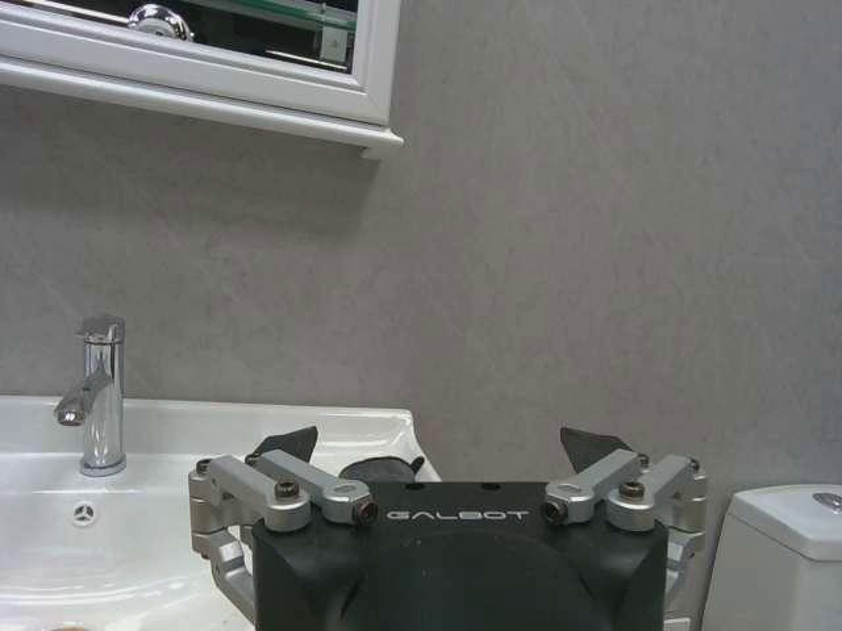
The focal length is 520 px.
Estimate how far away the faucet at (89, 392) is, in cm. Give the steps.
Actual size ≈ 19.5 cm
Endpoints: (89, 318), (90, 475)
Size in the image = √((90 − 89)² + (475 − 318)²) = 157 px
Distance = focal length × actual size ÷ size in the image = 520 × 19.5 ÷ 157 = 64.6 cm
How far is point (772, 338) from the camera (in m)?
0.988
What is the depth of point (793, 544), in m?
0.882
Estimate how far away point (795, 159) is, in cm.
93.3
